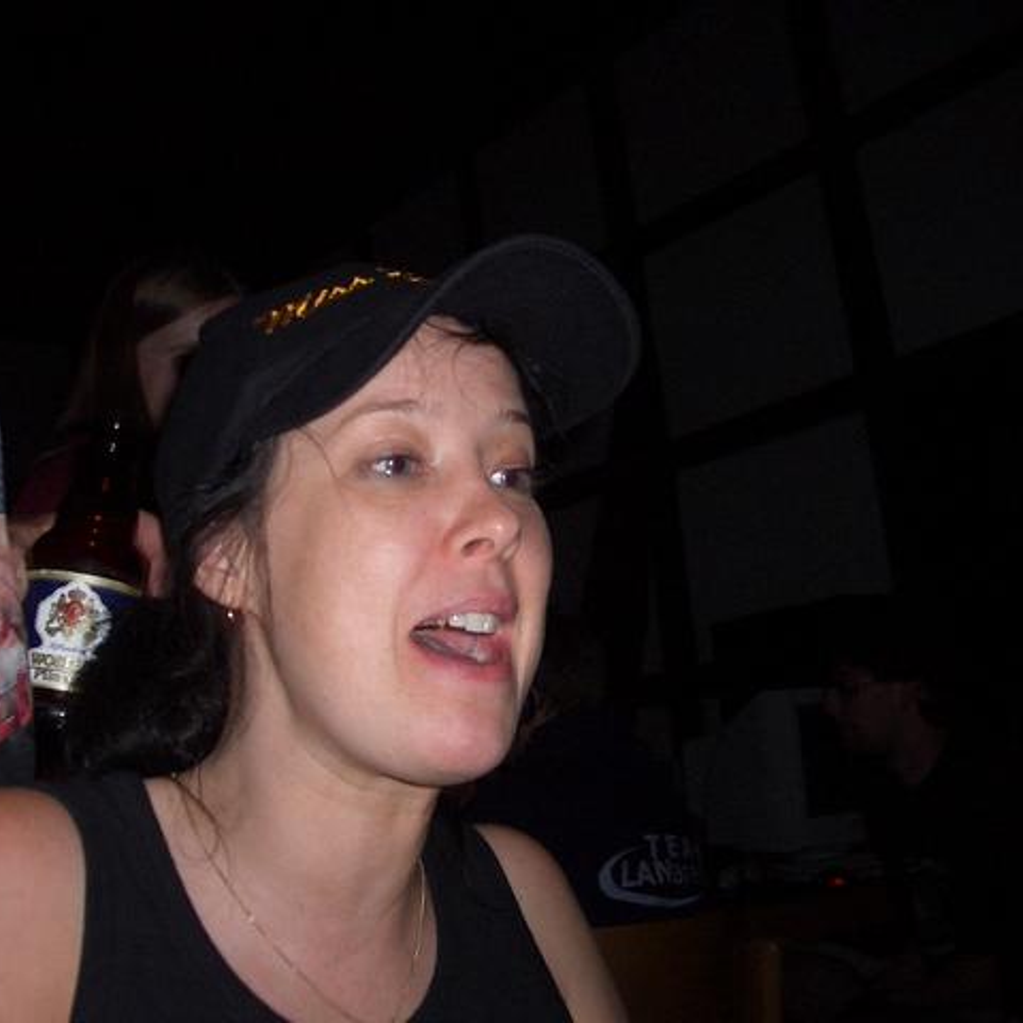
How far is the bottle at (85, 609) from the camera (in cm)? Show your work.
Opposite edges: (115, 418), (40, 774)
True size ~ 20.0 cm
Size in the image = sqrt((115 - 40)**2 + (774 - 418)**2) = 364 px
Focal length ~ 1380 px
Depth = focal length * true size / size in the image = 1380 * 20.0 / 364 = 75.8 cm
